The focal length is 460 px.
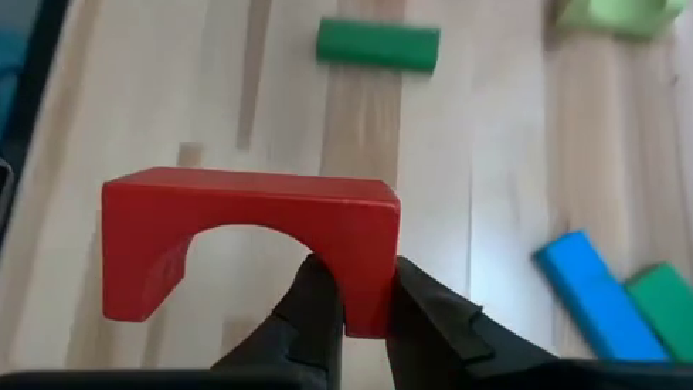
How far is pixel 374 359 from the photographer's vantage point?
0.805ft

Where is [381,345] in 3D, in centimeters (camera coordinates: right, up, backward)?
(1.9, -8.1, -24.7)

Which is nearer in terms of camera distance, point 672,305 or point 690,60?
point 672,305

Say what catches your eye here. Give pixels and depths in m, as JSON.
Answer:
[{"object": "red arch block", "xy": [248, 202], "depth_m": 0.088}]

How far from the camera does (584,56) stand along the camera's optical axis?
0.966ft

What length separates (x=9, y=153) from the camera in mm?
272

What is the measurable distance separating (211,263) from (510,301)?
16.8 centimetres

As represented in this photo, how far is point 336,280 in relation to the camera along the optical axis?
3.59 inches

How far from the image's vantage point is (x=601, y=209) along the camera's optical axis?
26.8cm

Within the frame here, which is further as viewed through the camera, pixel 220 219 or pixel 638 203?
pixel 638 203

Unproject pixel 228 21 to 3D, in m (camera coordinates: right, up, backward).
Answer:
(-0.079, 0.116, -0.302)

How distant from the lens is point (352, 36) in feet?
0.927

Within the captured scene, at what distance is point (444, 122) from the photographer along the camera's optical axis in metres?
0.282

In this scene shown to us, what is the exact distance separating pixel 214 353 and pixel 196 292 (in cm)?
3.5

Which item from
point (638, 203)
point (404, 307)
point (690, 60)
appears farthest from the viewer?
point (690, 60)

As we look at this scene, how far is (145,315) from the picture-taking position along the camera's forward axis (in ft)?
0.308

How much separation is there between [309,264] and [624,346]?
0.209 m

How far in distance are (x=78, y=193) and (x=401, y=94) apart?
0.683ft
